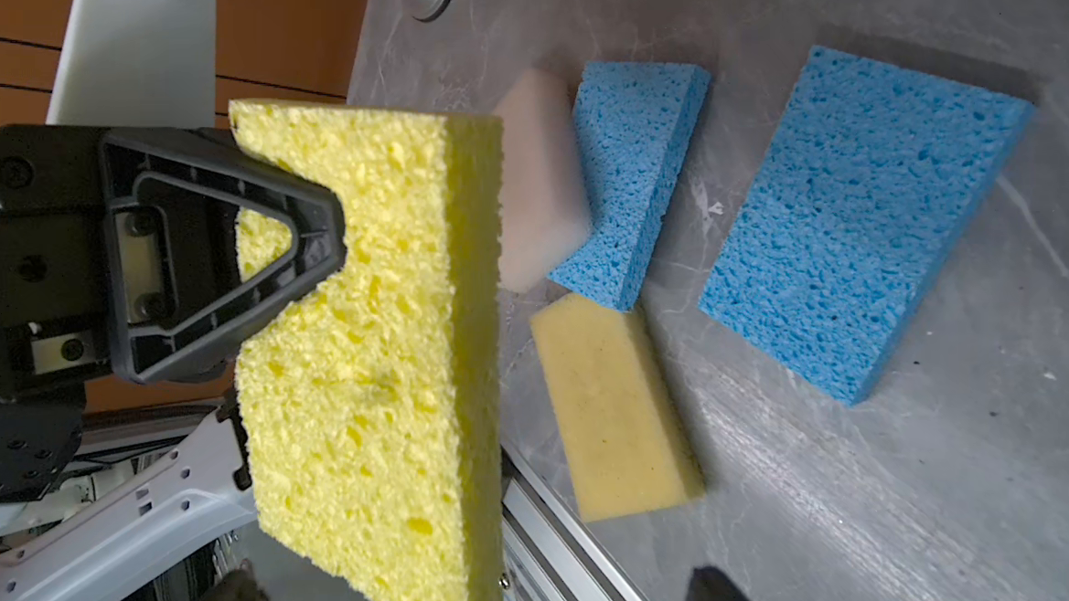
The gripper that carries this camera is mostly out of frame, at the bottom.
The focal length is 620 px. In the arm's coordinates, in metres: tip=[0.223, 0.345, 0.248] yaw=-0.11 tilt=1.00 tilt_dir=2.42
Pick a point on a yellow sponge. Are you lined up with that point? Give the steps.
Yellow sponge: pixel (366, 377)
Where the gripper would land if it went straight down: (932, 400)
Offset right in the image ≈ -0.046 m
Offset up in the image ≈ 0.025 m
Image right, in the arm's axes = (cos(yaw), sin(yaw)) = (cos(-0.11), sin(-0.11)) = (0.994, -0.110)
Image up, in the arm's axes = (-sin(yaw), cos(yaw)) = (0.110, 0.994)
Move = offset right * image right + offset up * image up = -0.046 * (0.994, -0.110) + 0.025 * (0.110, 0.994) = (-0.043, 0.030) m
New position = tip + move = (0.223, 0.345) + (-0.043, 0.030) = (0.180, 0.375) m
Distance to move = sqrt((-0.043)^2 + 0.030^2) = 0.052 m
Lined up (within 0.02 m)? 0.052 >= 0.02, so no
